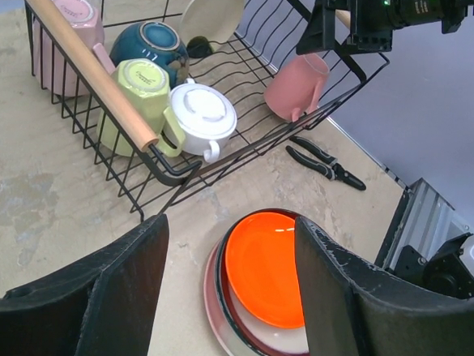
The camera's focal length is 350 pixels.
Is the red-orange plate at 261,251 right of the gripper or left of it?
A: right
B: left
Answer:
A
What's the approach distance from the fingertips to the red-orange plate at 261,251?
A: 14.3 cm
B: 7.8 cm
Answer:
A
